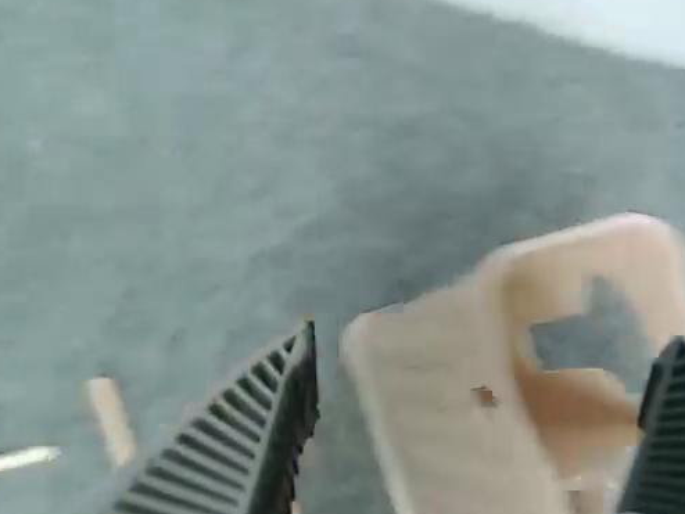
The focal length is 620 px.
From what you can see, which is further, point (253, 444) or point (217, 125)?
point (217, 125)

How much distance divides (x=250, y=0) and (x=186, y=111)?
0.072 meters

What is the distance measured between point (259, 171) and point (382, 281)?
85 millimetres

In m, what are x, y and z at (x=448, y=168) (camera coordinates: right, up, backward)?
(0.057, 0.048, -0.337)

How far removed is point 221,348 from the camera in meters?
0.312

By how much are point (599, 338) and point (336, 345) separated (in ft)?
0.478

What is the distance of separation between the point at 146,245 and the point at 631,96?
28.5 cm

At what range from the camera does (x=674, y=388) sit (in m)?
0.101

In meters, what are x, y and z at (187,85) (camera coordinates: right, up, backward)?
(-0.079, 0.088, -0.329)

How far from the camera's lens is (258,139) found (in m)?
0.328

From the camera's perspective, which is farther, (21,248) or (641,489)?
(21,248)

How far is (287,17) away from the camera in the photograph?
0.344m

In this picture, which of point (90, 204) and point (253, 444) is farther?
point (90, 204)

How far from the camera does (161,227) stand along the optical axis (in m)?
0.314

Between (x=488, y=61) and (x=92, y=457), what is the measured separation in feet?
0.947

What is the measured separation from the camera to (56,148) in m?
0.315

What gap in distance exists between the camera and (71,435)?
0.293 metres

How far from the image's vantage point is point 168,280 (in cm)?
31.4

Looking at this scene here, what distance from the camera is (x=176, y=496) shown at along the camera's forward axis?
8.8cm

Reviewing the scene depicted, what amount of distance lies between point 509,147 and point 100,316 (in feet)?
0.753

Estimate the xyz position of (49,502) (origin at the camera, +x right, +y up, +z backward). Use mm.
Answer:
(-129, -108, -282)
